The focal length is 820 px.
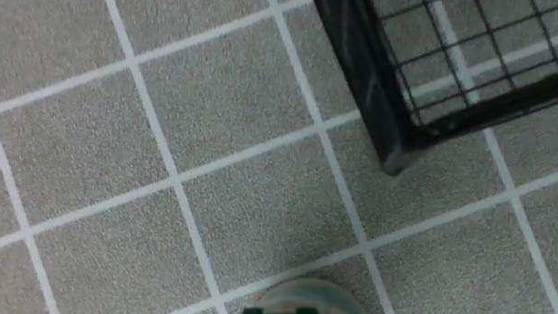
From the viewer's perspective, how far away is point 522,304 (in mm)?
244

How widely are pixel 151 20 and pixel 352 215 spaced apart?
0.290ft

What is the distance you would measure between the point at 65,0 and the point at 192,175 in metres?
0.069

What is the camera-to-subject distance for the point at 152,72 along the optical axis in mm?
263

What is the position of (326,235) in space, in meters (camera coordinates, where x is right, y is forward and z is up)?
(0.015, 0.252, -0.024)

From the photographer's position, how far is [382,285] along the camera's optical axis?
9.78 inches

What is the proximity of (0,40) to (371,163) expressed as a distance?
0.123 metres

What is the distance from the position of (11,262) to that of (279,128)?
0.092 meters

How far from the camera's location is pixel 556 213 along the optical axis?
247mm

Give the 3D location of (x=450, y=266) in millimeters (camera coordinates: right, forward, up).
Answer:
(52, 247, -34)

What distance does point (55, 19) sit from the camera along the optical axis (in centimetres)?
26.7

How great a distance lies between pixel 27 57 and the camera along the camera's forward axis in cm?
26.6

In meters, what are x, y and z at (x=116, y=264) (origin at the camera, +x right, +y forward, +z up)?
(-0.050, 0.256, -0.033)

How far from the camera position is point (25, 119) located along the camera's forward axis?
264 millimetres

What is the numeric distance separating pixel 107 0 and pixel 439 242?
0.129 metres

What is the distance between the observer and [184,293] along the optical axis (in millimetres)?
253

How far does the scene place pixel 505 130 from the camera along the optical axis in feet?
0.826

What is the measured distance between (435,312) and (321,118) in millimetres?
69
